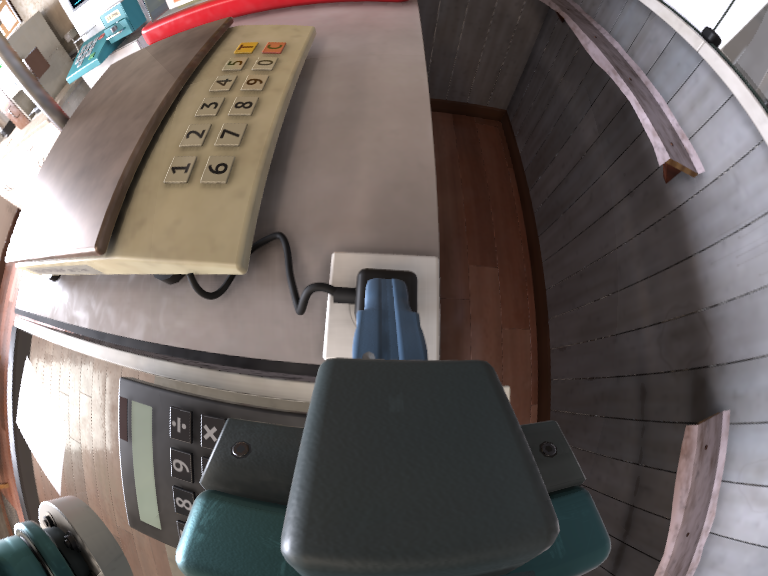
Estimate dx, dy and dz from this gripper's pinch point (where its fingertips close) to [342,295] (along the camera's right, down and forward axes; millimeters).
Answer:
(-27, 2, 19)

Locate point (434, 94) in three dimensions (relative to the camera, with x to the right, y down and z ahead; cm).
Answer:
(28.4, -109.0, 141.6)

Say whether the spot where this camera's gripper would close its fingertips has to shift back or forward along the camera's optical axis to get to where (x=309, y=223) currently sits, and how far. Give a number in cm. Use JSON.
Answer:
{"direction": "forward", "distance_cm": 7.9}

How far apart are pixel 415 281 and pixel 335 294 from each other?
0.169 feet

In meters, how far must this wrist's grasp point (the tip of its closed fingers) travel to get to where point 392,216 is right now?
0.10

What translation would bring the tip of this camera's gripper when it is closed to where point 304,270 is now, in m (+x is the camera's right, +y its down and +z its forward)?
(-0.066, -0.017, 0.067)

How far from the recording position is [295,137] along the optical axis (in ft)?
0.91

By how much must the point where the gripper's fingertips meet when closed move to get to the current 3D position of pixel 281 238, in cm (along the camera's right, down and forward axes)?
(-8.5, -4.3, 6.4)

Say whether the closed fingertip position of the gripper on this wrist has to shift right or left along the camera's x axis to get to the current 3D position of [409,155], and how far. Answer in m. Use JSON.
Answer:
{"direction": "right", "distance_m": 0.024}

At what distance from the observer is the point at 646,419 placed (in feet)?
1.65

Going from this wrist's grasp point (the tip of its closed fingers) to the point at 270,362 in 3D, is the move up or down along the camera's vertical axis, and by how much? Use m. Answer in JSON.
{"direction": "down", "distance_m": 0.055}

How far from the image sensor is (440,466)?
0.03 meters

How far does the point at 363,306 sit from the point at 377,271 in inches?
0.96

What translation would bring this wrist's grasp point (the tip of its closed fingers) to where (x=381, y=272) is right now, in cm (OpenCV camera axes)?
(-0.3, -1.2, 2.0)

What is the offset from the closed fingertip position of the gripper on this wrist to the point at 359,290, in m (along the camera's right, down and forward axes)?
(-0.016, -0.001, 0.017)

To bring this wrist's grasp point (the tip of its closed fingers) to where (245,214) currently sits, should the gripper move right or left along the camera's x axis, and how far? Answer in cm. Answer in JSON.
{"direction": "left", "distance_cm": 10.3}

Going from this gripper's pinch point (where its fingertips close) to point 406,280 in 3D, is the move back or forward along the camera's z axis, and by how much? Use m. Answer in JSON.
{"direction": "forward", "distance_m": 0.019}

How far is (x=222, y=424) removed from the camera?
0.18 metres

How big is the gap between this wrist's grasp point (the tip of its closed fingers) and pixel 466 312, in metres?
1.09
